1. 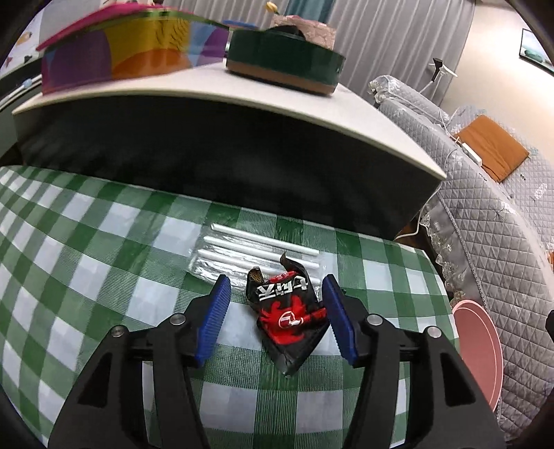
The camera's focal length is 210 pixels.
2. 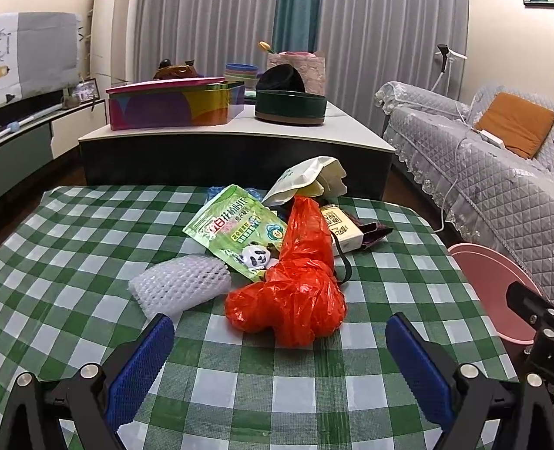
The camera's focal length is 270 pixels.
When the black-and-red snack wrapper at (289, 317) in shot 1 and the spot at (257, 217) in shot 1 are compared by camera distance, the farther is the spot at (257, 217) in shot 1.
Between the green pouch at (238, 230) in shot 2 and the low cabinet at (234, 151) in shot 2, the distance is 7.4 inches.
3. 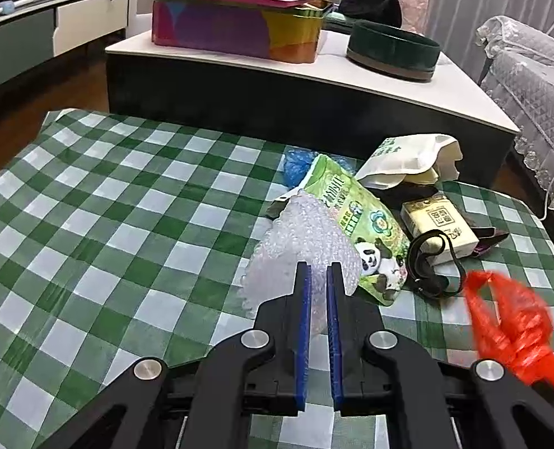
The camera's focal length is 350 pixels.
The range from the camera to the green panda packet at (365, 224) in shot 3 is 11.5 inches.
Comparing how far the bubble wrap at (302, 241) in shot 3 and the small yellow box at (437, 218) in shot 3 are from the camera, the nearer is the bubble wrap.
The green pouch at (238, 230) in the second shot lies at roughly 11.1 inches from the camera.
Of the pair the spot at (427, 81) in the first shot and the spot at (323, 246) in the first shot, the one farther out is the spot at (427, 81) in the first shot.
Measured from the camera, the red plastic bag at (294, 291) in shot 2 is 7.2 inches away.
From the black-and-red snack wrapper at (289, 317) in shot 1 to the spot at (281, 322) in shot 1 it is 0.2 inches.
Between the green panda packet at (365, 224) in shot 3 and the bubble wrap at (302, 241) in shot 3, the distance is 6.4 inches.
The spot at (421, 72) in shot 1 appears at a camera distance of 51.0 inches.
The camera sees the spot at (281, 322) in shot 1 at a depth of 4.5 inches.
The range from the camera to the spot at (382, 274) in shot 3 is 10.8 inches.
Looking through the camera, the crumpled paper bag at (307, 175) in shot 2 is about 13.0 inches away.
